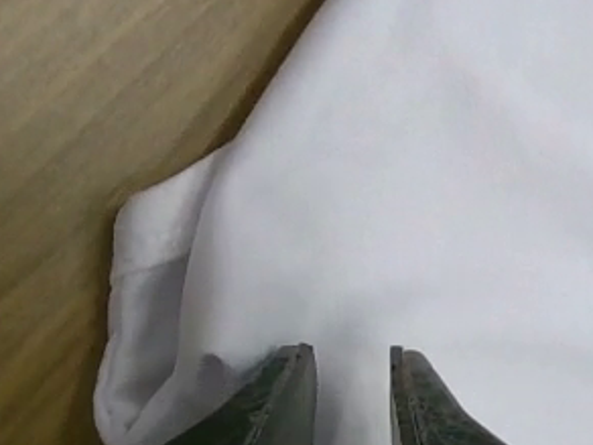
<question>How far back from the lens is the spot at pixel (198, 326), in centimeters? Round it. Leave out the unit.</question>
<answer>15</answer>
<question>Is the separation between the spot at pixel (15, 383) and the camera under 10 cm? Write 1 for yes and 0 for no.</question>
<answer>0</answer>
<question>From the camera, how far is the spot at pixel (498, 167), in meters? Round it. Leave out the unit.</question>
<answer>0.18</answer>
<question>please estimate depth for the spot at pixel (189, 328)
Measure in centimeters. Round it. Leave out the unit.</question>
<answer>15</answer>
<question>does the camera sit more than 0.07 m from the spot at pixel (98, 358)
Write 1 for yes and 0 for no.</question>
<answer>1</answer>
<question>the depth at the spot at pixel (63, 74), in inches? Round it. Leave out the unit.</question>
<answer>6</answer>
